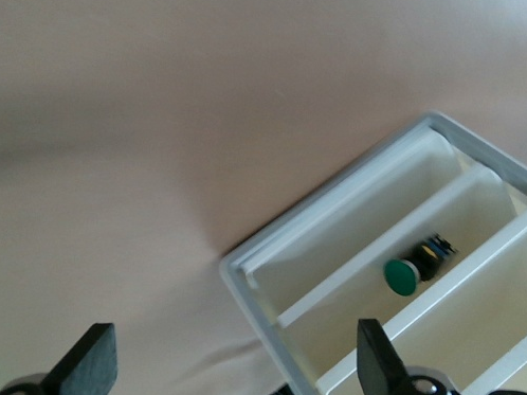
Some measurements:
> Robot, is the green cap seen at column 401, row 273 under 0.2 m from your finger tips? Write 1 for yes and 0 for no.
0
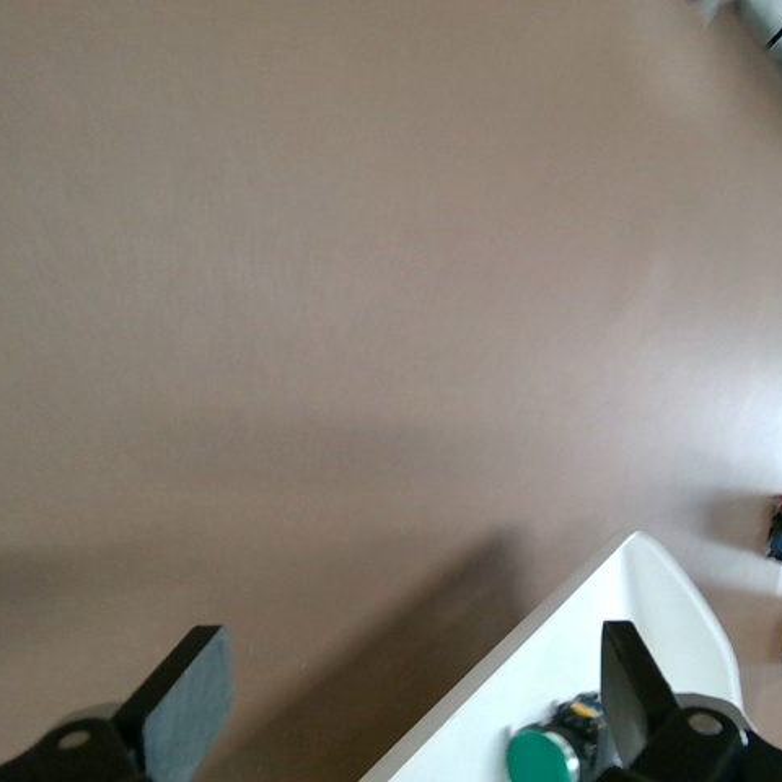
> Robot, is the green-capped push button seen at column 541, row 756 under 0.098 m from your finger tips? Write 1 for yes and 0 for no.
0
